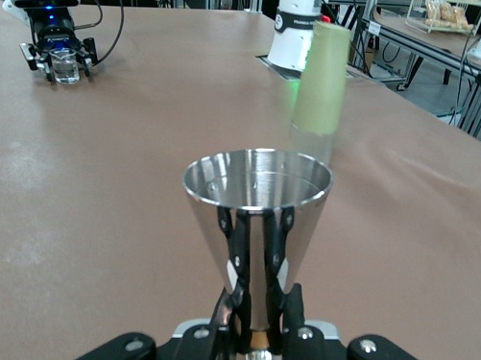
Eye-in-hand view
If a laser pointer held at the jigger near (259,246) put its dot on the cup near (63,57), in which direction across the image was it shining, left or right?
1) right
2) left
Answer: 2)
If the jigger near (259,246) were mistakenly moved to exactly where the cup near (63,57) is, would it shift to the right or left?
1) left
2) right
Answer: 1)
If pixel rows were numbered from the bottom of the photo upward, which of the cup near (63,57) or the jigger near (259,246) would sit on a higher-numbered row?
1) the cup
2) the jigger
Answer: 1)
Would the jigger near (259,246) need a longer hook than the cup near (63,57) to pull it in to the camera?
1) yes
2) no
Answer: 2)
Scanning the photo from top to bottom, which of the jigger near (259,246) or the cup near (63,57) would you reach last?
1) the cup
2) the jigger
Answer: 2)
